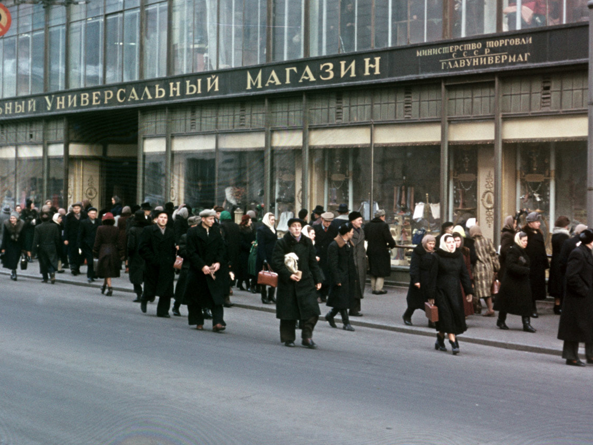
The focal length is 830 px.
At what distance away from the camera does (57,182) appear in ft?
102

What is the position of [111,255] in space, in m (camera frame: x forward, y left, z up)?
(18.06, 4.01, -0.71)

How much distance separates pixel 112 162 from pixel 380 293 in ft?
51.9

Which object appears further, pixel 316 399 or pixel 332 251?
pixel 332 251

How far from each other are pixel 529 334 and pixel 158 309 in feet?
21.0

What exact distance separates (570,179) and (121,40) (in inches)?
660

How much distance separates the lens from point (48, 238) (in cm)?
2045

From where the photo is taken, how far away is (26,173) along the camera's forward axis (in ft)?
107

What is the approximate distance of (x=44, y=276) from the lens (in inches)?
810

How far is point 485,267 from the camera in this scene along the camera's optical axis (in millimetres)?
15168

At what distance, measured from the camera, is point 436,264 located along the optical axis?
11.3 metres

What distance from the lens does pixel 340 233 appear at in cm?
1363

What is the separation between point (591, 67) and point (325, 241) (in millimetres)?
6465

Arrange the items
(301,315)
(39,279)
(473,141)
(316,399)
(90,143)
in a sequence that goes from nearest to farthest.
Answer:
(316,399)
(301,315)
(473,141)
(39,279)
(90,143)

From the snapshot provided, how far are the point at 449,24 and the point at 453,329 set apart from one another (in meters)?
9.31

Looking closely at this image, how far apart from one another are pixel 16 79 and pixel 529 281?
25226 millimetres

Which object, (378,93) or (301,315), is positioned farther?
(378,93)

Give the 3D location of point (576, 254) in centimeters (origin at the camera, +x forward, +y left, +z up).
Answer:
(1064, -363, -41)

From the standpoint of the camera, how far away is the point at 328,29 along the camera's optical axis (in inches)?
833

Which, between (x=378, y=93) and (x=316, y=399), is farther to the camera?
(x=378, y=93)

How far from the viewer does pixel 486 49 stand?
690 inches

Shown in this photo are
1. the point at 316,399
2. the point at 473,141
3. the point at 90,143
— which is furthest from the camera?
the point at 90,143

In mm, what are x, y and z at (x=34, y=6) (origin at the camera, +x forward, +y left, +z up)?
(31563, 9955, 8203)
